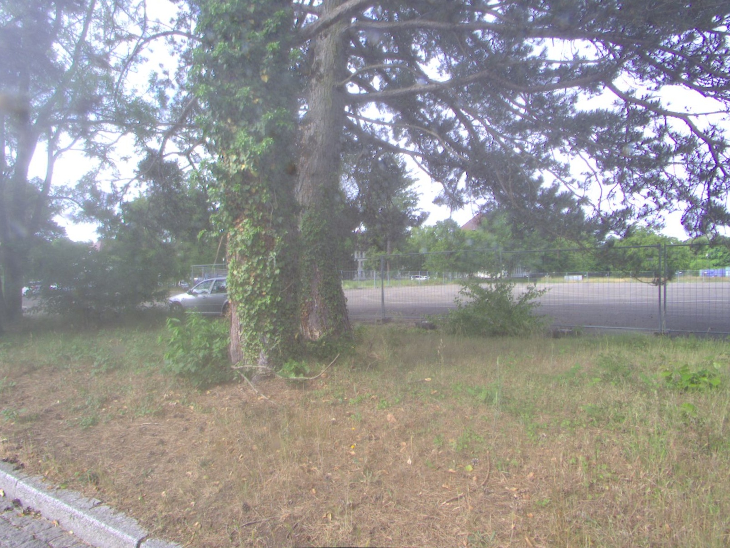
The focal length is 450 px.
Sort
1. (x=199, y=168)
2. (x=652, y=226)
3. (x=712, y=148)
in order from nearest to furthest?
(x=199, y=168)
(x=712, y=148)
(x=652, y=226)

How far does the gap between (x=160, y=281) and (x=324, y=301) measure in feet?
28.2

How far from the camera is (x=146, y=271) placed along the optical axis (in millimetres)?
12173

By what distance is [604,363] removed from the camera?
5.79 m

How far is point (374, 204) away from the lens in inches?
547

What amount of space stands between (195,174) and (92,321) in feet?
30.0

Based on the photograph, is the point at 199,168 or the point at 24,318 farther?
the point at 24,318

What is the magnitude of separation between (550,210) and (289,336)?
7522 mm

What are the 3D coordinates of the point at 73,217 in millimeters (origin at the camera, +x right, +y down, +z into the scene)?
(-9425, -1757, 14041)

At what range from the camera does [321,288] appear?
274 inches

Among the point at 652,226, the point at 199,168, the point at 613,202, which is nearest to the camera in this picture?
the point at 199,168

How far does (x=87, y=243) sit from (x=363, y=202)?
25.3 ft

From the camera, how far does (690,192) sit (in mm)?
7540

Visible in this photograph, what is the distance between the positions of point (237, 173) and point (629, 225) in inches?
291

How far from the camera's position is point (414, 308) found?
64.9 ft

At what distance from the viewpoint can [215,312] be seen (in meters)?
14.2

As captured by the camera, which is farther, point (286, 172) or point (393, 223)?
point (393, 223)

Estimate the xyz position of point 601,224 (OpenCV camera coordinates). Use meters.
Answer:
(5.33, -1.07, 10.42)

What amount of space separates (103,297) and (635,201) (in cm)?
1249

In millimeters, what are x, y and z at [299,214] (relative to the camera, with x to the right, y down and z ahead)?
(-824, -702, 5515)

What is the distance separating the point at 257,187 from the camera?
15.3 feet

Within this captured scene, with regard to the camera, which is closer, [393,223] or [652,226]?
[652,226]

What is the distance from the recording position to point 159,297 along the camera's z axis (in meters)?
12.5
